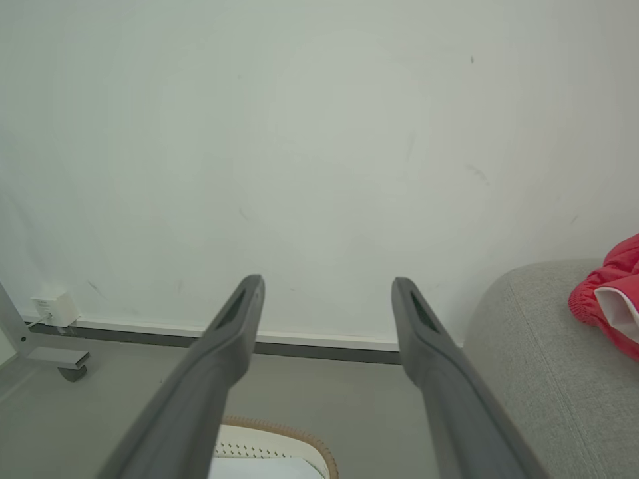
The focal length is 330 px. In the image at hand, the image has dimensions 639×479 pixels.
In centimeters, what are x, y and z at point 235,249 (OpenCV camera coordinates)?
(-18.4, 2.1, 70.1)

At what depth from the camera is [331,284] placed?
2.249 ft

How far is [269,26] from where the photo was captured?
515 mm

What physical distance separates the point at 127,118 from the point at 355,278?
1.764 feet

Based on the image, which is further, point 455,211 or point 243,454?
point 455,211

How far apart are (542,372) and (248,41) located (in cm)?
59.7

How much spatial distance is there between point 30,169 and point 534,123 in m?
1.012

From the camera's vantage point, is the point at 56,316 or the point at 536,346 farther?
the point at 56,316

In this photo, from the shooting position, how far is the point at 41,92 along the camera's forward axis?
0.654m

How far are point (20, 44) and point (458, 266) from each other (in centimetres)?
93.4

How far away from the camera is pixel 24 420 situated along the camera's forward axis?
0.686 m

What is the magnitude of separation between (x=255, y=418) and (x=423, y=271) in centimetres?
45.5

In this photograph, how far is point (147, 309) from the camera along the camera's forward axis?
0.843 metres

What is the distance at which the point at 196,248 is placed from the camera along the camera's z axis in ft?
2.375

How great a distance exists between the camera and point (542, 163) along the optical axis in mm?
500

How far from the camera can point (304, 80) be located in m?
0.536

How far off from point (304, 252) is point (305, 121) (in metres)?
0.249

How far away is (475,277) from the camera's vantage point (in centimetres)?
60.5

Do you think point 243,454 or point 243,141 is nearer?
point 243,454

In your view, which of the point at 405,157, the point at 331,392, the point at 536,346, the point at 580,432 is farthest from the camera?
the point at 331,392

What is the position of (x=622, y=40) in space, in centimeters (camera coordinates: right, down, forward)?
(40.6, -26.9, 41.5)

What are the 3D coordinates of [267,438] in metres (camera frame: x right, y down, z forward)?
(-0.080, 0.302, 0.465)

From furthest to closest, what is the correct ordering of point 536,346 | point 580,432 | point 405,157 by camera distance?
point 405,157 → point 536,346 → point 580,432
